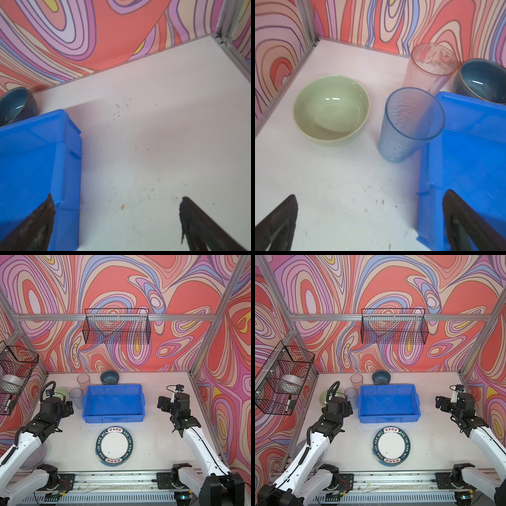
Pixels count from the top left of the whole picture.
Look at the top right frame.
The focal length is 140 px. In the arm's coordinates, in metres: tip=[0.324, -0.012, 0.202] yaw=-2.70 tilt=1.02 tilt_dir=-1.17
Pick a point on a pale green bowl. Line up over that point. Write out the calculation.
Pale green bowl: at (332, 111)
Spot straight below the gripper: (353, 212)
Gap right in the picture ≈ -0.058 m
Gap up in the picture ≈ 0.208 m
Picture right, in the arm's axes = (cos(yaw), sin(yaw)) = (cos(-2.70), sin(-2.70)) = (-0.904, -0.427)
Picture up, in the arm's axes = (-sin(yaw), cos(yaw)) = (0.427, -0.904)
Move = gap right × picture right + gap up × picture up = -0.058 × (-0.904, -0.427) + 0.208 × (0.427, -0.904) = (0.141, -0.163) m
New position = tip + move = (0.324, -0.012) + (0.141, -0.163) = (0.465, -0.175) m
Distance to move = √(0.141² + (-0.163)²) = 0.216 m
Already lined up (within 0.02 m)? 0.216 ≥ 0.02, so no
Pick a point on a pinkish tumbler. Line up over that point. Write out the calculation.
Pinkish tumbler: at (429, 65)
Spot straight below the gripper: (353, 212)
Gap right in the picture ≈ 0.153 m
Gap up in the picture ≈ 0.243 m
Picture right, in the arm's axes = (cos(yaw), sin(yaw)) = (cos(-2.70), sin(-2.70)) = (-0.904, -0.427)
Picture up, in the arm's axes = (-sin(yaw), cos(yaw)) = (0.427, -0.904)
Move = gap right × picture right + gap up × picture up = 0.153 × (-0.904, -0.427) + 0.243 × (0.427, -0.904) = (-0.035, -0.285) m
New position = tip + move = (0.324, -0.012) + (-0.035, -0.285) = (0.289, -0.297) m
Distance to move = √((-0.035)² + (-0.285)²) = 0.287 m
Already lined up (within 0.02 m)? 0.287 ≥ 0.02, so no
